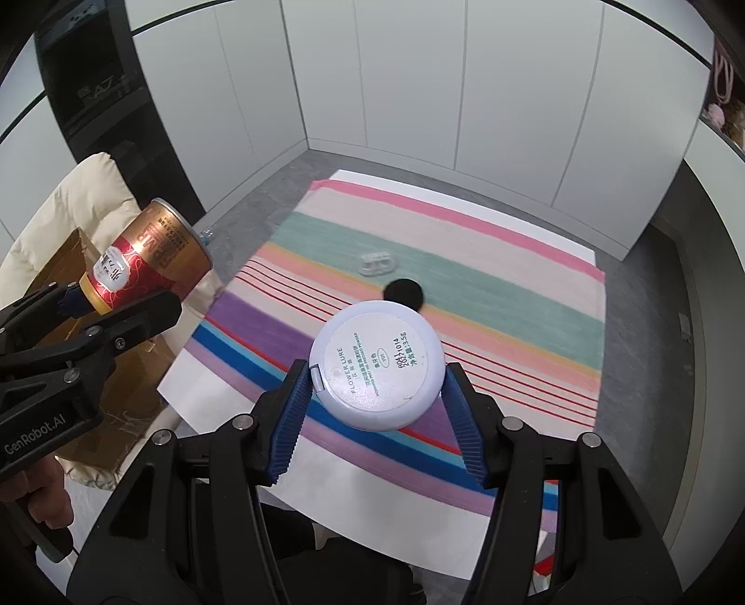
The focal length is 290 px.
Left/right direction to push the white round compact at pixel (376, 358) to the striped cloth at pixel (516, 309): right.
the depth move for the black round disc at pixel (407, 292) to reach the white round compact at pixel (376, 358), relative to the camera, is closer
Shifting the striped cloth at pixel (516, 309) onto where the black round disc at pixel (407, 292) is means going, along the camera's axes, 6 in left, 1 in up and 1 in forward.
